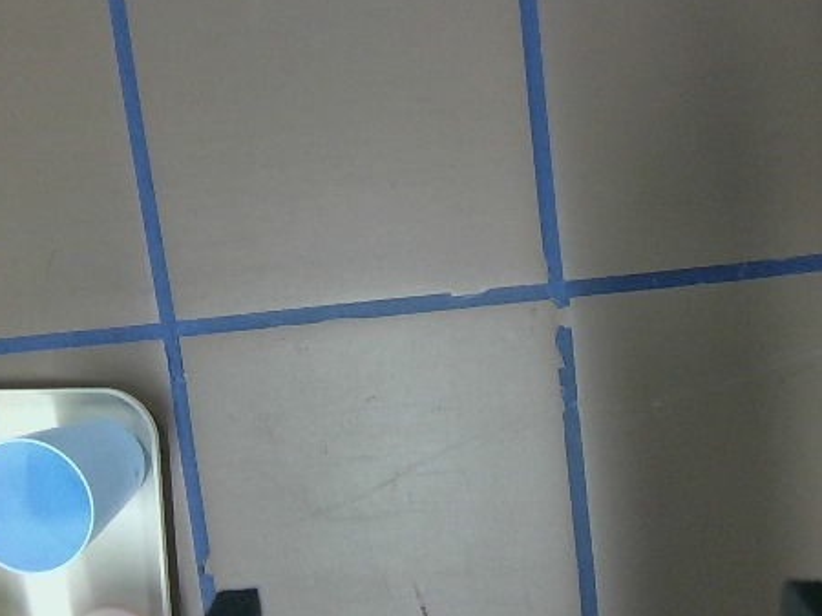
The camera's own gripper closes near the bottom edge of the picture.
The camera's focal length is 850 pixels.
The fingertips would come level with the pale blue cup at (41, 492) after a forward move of 0.340 meters.
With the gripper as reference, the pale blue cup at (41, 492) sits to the left.
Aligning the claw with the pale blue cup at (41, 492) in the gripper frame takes 0.262 meters to the left and 0.098 meters down.
